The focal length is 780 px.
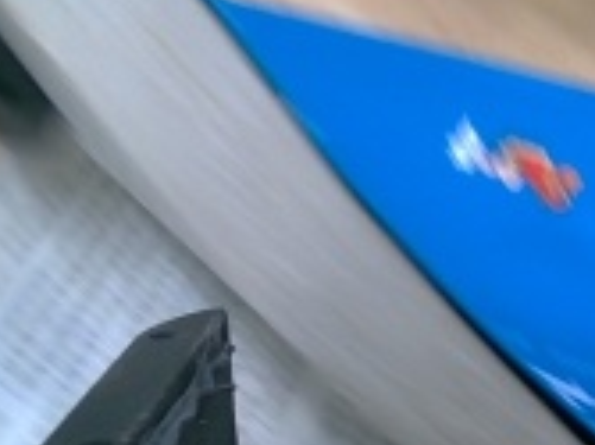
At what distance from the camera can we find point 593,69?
0.276 meters

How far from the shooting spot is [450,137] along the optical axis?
19.8cm

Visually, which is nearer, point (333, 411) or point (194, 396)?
point (194, 396)

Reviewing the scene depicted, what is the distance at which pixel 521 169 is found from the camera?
0.191 m

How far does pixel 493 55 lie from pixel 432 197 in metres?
0.116

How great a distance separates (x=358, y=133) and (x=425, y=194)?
26mm

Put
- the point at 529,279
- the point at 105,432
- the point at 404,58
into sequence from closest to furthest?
the point at 105,432 < the point at 529,279 < the point at 404,58

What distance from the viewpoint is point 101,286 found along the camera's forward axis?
18.7 centimetres

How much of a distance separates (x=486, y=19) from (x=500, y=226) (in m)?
0.141

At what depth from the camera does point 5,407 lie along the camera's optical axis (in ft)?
0.553

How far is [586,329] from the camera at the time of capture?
0.156m

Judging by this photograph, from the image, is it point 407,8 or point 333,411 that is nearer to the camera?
point 333,411

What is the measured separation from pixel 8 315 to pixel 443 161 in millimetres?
107

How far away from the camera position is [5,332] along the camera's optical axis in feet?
0.588

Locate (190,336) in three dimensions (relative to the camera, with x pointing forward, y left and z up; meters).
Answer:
(0.091, 0.012, -0.013)

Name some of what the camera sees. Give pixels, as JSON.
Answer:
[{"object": "page block", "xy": [236, 197]}]

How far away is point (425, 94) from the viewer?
21.0 centimetres

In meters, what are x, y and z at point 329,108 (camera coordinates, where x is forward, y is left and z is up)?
(0.204, -0.009, 0.029)
